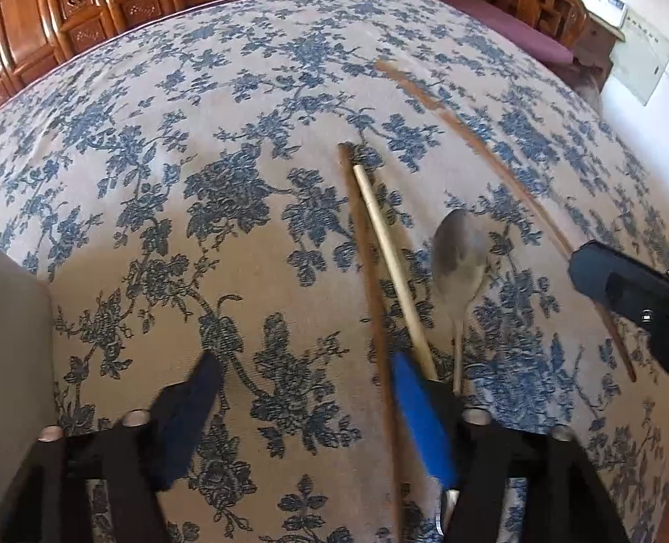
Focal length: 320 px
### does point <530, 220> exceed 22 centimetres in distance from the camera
no

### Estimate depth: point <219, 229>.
15.0 centimetres

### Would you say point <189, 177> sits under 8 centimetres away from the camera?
no

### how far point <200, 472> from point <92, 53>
59.4 centimetres

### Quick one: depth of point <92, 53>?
31.0 centimetres

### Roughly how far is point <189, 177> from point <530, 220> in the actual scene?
20.4 centimetres

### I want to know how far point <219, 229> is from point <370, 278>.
7.8 centimetres

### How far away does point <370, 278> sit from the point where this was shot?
14.2 centimetres

